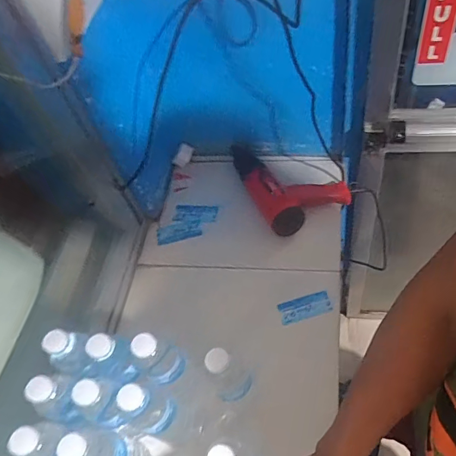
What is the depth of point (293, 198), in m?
0.894
